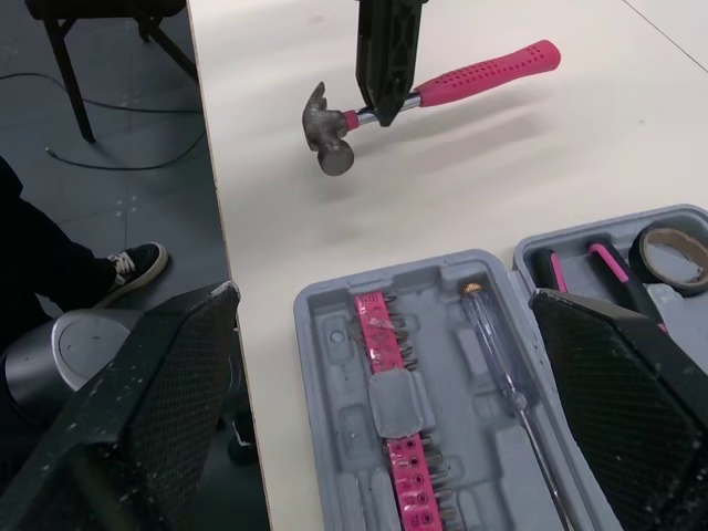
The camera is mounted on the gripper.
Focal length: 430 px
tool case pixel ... (315, 366)
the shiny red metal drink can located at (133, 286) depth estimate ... Not in frame
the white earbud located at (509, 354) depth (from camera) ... Not in this picture
